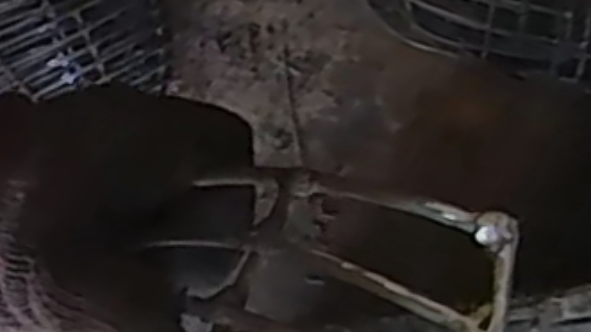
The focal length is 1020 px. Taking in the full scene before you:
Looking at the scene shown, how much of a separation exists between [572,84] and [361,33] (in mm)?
249

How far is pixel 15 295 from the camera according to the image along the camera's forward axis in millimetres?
293

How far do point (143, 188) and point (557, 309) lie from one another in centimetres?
12.2

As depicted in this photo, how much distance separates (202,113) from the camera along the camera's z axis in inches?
12.17

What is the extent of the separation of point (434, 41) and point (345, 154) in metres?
0.173

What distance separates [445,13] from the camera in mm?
1158

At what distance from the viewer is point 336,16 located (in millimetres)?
1230

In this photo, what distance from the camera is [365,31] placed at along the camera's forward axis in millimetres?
1224

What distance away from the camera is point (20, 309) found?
29.4 centimetres

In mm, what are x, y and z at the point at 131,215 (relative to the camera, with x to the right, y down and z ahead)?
(-49, 15, 300)

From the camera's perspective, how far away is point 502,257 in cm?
24.9

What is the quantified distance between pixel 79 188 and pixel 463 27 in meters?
0.896

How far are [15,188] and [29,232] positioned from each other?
1.7cm

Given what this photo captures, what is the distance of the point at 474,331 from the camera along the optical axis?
24.3 centimetres

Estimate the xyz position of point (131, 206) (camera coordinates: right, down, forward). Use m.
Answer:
(-0.049, 0.012, 0.302)

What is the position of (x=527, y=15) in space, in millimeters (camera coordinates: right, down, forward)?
(252, -165, 1120)

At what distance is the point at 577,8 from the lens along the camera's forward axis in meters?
1.108
